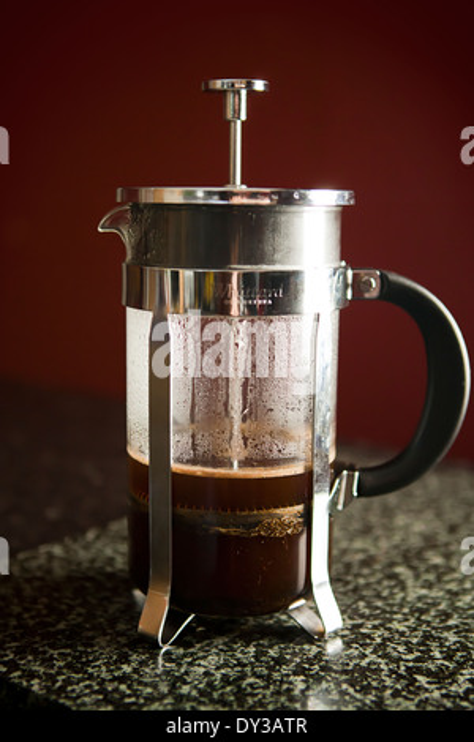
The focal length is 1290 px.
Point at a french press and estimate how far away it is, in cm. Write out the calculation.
Pixel: (252, 392)
Edge pixels: (252, 84), (252, 614)
Size in pixels = 614 - 84 = 530 px
True size ~ 24.0 cm
Depth = focal length * true size / size in pixels = 1290 * 24.0 / 530 = 58.4 cm
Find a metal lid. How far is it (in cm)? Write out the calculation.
Pixel: (234, 196)
Edge pixels: (117, 196), (351, 199)
Size in pixels = sqrt((351 - 117)**2 + (199 - 196)**2) = 234 px
True size ~ 10.1 cm
Depth = focal length * true size / size in pixels = 1290 * 10.1 / 234 = 55.7 cm
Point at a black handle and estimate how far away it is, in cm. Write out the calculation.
Pixel: (436, 389)
Edge pixels: (413, 480), (435, 297)
Size in pixels = sqrt((435 - 413)**2 + (480 - 297)**2) = 184 px
True size ~ 8.7 cm
Depth = focal length * true size / size in pixels = 1290 * 8.7 / 184 = 61.0 cm
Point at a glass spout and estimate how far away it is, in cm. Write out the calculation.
Pixel: (117, 223)
Edge pixels: (112, 209), (128, 250)
Size in pixels = sqrt((128 - 112)**2 + (250 - 209)**2) = 44 px
True size ~ 2.0 cm
Depth = focal length * true size / size in pixels = 1290 * 2.0 / 44 = 58.6 cm
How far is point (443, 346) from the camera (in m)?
0.605
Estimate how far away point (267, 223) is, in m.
0.561
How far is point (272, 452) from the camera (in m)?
0.583
